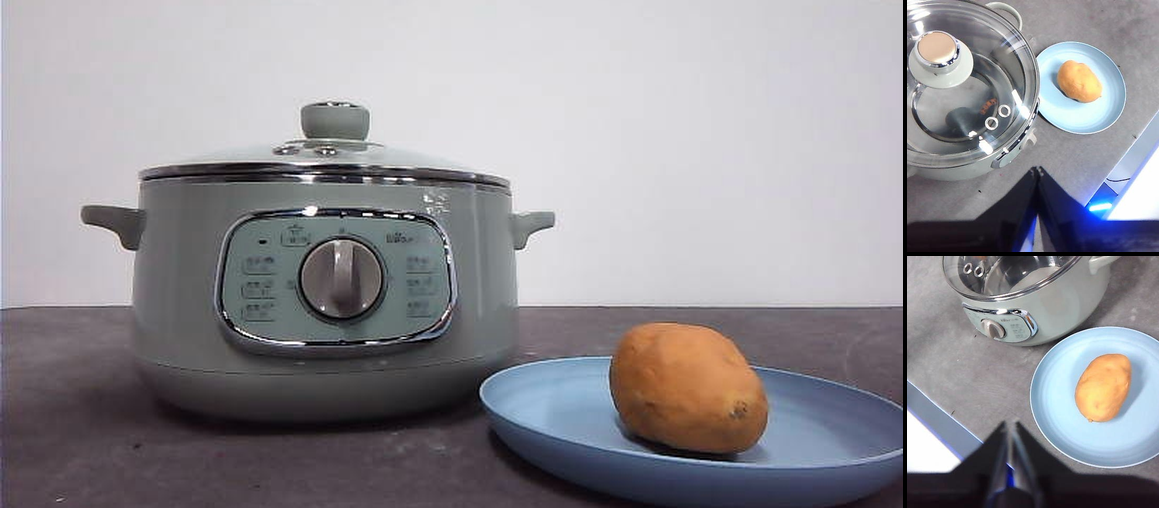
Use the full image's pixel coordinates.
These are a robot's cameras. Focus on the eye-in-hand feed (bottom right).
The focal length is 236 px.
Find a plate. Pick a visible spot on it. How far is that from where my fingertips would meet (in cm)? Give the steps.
Where the fingertips would meet: pixel (1010, 426), depth ~ 13.4 cm
Plate: pixel (1059, 414), depth ~ 35.1 cm
Forward = object depth - fingertip depth = 35.1 - 13.4 = 21.7 cm
Right of the fingertips ~ 7.2 cm
Down from the fingertips ~ 2.3 cm
Straight-line distance = sqrt(forward**2 + right**2 + down**2) = sqrt(21.7**2 + 7.2**2 + 2.3**2) = 23.0 cm
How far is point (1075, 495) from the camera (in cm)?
5.3
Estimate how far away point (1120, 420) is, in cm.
31.8
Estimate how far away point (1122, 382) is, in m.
0.287
